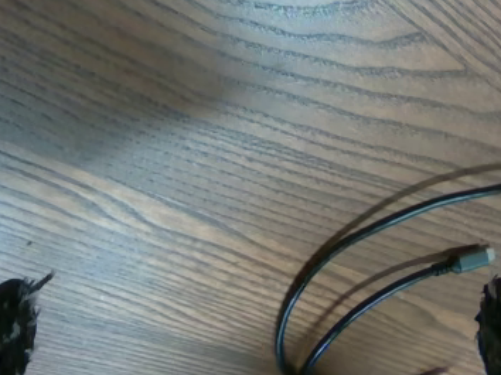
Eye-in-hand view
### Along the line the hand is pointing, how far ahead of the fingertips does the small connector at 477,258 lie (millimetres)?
146mm.

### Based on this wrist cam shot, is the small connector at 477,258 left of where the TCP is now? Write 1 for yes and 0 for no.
0

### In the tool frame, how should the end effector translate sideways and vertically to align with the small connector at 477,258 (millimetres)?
128mm right, 108mm down.

